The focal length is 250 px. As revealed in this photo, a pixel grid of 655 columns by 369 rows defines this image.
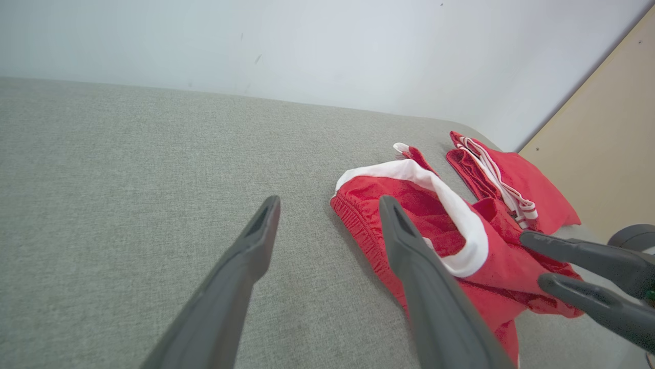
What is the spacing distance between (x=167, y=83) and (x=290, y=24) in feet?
0.823

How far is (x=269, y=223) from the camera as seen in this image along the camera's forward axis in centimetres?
8.7

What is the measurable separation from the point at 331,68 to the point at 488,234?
491 millimetres

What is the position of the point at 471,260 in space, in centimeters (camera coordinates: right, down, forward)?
(8.9, 5.1, 15.1)

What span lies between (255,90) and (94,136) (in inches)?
13.84

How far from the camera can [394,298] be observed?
187 mm

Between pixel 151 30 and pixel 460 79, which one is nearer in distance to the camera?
pixel 151 30

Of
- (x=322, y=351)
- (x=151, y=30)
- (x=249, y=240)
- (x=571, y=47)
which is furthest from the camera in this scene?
(x=571, y=47)

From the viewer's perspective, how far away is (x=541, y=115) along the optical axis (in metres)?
1.011

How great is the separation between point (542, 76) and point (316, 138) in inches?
39.39

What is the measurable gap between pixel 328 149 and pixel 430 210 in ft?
0.433

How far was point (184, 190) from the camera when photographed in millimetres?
193

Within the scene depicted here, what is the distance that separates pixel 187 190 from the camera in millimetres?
194

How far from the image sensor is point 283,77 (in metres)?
0.525

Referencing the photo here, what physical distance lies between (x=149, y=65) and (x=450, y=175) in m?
0.520

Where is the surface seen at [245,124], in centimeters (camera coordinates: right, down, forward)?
(-9.2, -6.0, 28.8)

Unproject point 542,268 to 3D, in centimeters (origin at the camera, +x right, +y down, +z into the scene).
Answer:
(14.9, 6.3, 16.5)

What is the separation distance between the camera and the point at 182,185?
0.640ft

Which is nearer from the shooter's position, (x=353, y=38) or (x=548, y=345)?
(x=548, y=345)

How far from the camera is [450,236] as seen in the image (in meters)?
0.207

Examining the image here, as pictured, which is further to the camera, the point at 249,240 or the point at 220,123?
the point at 220,123

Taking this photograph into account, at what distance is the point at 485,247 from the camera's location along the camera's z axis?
0.150 m

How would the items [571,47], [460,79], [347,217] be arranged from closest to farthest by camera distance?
[347,217] < [460,79] < [571,47]
